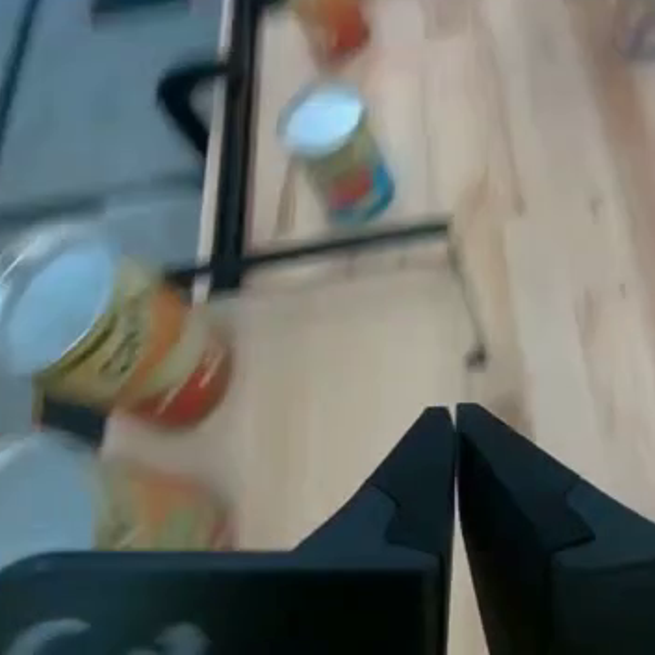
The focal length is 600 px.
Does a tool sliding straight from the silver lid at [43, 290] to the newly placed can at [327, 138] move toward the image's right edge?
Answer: Yes.
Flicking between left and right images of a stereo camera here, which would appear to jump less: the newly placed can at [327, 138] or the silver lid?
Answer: The newly placed can.
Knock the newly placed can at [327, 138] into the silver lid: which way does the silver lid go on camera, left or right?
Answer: Left.
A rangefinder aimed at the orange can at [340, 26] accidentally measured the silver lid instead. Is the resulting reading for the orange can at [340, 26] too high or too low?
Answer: Too low.
